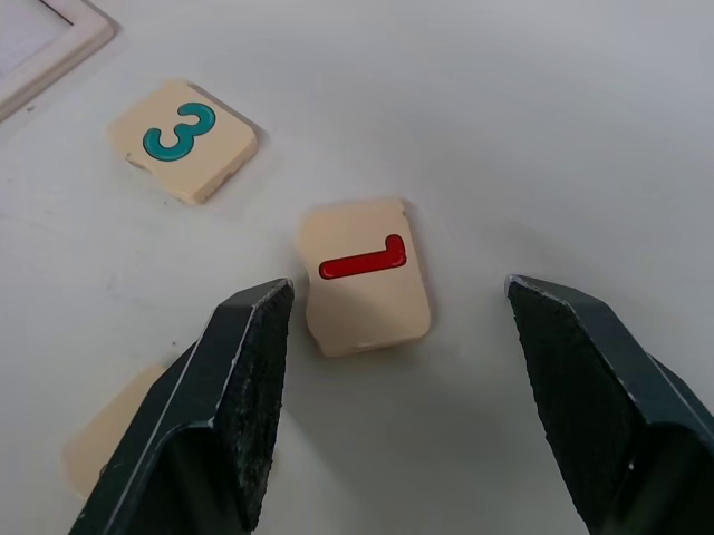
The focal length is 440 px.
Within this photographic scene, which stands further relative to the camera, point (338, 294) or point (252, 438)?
point (338, 294)

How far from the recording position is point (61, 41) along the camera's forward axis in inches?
5.55

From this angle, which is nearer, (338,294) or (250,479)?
(250,479)

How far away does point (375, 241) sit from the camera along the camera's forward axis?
0.352 feet

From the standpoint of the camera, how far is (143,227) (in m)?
0.120

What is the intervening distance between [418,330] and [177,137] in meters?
0.082

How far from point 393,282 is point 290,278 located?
0.086 ft

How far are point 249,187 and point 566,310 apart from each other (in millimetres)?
86

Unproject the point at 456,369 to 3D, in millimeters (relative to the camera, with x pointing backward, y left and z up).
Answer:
(-98, -23, -23)

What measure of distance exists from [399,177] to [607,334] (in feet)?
0.222

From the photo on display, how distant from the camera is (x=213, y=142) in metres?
0.117

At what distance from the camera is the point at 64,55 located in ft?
0.457

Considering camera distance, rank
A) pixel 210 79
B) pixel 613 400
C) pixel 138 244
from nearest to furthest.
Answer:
pixel 613 400 < pixel 138 244 < pixel 210 79

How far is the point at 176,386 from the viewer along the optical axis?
0.205 feet

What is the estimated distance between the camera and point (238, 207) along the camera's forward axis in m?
0.120

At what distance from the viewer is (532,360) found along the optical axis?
94mm

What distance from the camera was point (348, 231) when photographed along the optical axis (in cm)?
10.9

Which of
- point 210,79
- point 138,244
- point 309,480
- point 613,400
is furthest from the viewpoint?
point 210,79

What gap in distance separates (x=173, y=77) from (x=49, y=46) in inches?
1.67

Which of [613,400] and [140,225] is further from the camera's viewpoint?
[140,225]

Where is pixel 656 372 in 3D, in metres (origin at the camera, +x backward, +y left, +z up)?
(-0.063, -0.044, -0.015)

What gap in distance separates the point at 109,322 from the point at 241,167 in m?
0.054

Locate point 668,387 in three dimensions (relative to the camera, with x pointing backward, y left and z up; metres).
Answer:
(-0.061, -0.044, -0.017)
